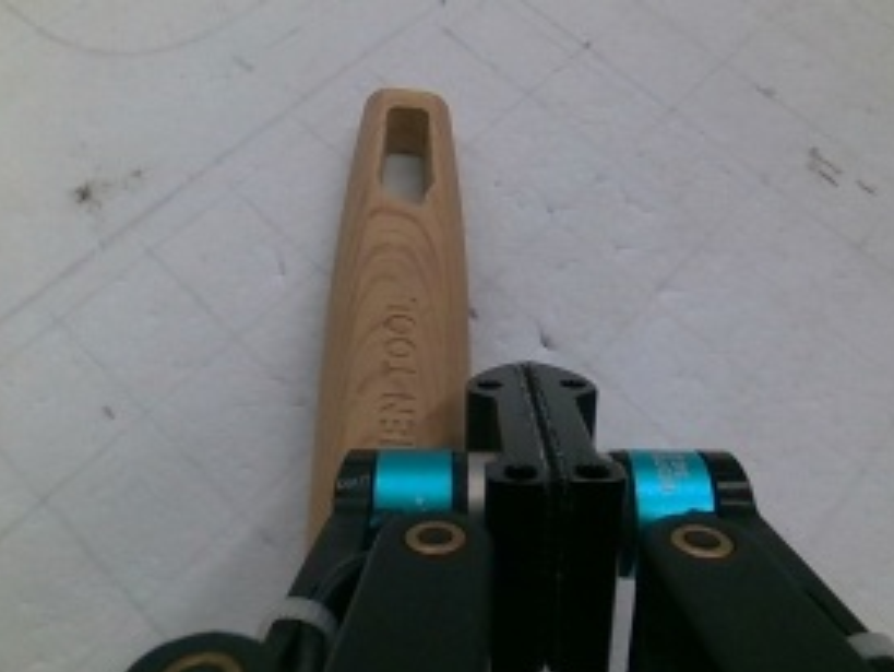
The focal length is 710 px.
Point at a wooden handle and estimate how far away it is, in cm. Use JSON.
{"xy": [397, 313], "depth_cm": 11.1}
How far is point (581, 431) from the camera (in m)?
0.083
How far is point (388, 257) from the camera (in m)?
0.115
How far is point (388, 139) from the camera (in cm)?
13.1
